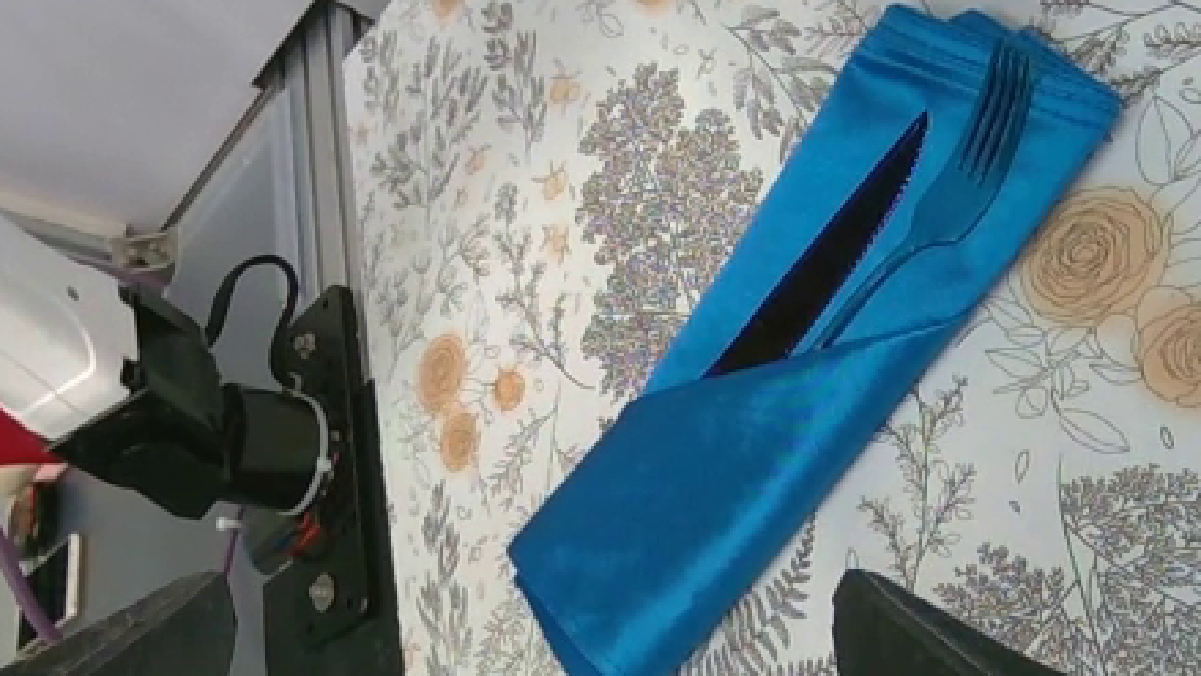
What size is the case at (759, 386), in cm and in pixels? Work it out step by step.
Real span ~ 25.2 cm
Endpoints: (556, 657), (1029, 30)
Apparent span = sqrt((1029 - 556)**2 + (657 - 30)**2) = 785 px
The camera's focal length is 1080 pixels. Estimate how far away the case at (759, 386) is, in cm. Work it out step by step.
Depth = focal length * real span / apparent span = 1080 * 25.2 / 785 = 34.7 cm
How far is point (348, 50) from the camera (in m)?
0.682
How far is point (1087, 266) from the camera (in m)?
0.291
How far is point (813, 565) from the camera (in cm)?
34.1
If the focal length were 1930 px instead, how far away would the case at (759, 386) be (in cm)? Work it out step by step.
Depth = focal length * real span / apparent span = 1930 * 25.2 / 785 = 62.0 cm
